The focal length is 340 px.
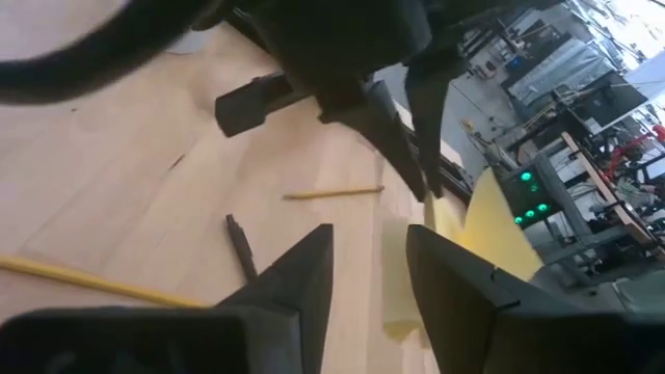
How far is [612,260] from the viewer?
2884mm

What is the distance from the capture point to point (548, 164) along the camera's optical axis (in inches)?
126.44

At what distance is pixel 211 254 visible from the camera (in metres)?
0.283

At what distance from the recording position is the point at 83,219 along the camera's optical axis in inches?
9.31

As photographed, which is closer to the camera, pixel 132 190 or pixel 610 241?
pixel 132 190

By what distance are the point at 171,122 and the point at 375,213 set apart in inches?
10.85

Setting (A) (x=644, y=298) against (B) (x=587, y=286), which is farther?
(A) (x=644, y=298)

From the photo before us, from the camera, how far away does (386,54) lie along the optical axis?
0.109 meters

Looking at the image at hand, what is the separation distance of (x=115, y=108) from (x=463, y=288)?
335mm

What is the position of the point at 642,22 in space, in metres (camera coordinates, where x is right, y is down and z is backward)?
(3.534, -1.826, -3.832)

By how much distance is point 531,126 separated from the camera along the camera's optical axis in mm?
3965

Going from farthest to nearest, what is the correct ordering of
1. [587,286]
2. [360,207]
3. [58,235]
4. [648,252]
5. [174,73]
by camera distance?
[587,286] → [648,252] → [360,207] → [174,73] → [58,235]

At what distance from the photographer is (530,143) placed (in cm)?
399.4

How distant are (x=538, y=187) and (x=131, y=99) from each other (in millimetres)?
3426

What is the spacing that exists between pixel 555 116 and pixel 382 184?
3911 mm

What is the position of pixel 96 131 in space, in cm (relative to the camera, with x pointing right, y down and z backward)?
(-19.6, -4.3, -27.9)

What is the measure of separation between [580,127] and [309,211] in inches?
152.42

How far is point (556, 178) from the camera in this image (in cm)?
309.2

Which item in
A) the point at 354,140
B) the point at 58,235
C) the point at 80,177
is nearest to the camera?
the point at 58,235

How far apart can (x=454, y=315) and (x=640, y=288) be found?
16.435 ft

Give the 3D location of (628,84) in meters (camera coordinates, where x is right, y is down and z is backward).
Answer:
(2.824, -0.937, -3.201)

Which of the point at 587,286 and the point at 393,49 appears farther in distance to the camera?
the point at 587,286

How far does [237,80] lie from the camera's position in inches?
17.25
